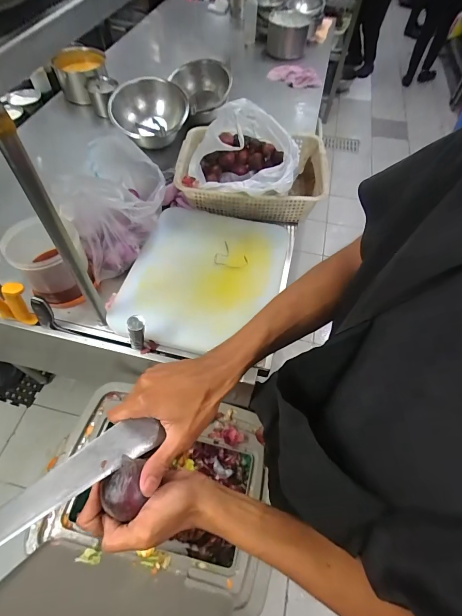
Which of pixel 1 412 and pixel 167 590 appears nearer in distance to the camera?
pixel 167 590

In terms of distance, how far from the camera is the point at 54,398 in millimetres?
1384

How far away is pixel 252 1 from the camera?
1723 millimetres

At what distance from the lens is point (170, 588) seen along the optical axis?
55.7cm

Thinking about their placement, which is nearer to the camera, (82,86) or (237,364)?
(237,364)

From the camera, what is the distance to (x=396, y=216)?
1.015 feet

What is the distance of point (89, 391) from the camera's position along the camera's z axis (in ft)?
4.628

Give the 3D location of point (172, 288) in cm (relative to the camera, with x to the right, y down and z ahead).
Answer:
(-12.5, -4.2, 68.2)

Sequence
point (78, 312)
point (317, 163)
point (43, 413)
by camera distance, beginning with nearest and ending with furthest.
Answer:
point (78, 312), point (317, 163), point (43, 413)

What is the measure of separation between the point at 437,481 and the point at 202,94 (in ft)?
4.460

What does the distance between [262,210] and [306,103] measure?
75.1 cm

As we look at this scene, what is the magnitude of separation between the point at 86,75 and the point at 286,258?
3.201 feet

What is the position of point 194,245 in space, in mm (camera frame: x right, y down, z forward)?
(-89, -150, 774)

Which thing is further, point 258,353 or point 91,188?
point 91,188

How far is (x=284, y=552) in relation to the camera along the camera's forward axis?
0.312 metres

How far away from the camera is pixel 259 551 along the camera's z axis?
0.308 m

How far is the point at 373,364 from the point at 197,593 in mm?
561

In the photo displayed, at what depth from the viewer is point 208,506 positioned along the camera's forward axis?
0.311 meters

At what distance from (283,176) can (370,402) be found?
23.75 inches

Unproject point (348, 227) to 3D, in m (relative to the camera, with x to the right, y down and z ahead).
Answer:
(0.735, -0.504, 2.013)

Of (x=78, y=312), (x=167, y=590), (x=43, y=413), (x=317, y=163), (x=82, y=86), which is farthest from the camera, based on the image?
(x=43, y=413)

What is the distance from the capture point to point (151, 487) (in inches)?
11.41

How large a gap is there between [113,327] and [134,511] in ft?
1.429
